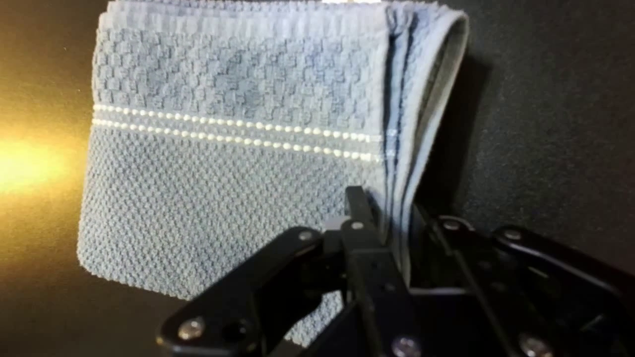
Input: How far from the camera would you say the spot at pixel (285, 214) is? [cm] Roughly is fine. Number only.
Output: 18
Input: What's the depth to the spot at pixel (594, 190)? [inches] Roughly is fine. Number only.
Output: 6
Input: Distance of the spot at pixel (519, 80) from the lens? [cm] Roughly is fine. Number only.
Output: 17
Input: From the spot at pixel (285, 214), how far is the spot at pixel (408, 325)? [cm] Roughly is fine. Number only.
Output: 11
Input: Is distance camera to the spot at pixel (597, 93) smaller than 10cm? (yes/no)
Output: No
